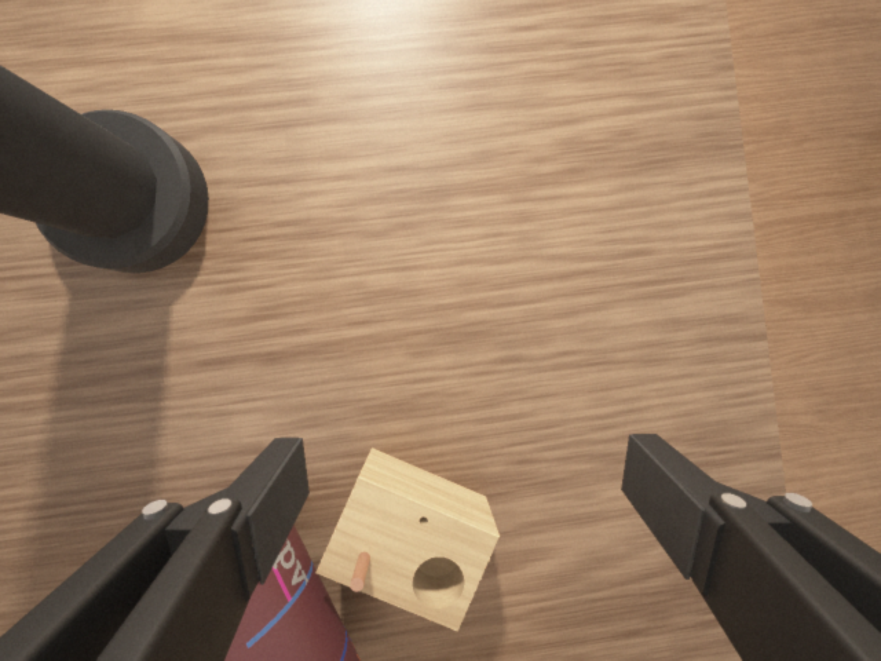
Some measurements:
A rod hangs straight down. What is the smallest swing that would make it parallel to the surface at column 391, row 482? 1°
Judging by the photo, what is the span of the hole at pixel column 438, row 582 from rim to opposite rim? 27mm
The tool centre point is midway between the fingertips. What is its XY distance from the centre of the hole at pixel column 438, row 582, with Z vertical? 85mm
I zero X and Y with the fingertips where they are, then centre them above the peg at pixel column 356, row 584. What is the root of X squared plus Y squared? 84mm
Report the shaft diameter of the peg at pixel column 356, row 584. 6mm
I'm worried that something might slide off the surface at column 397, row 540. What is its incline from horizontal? 0°
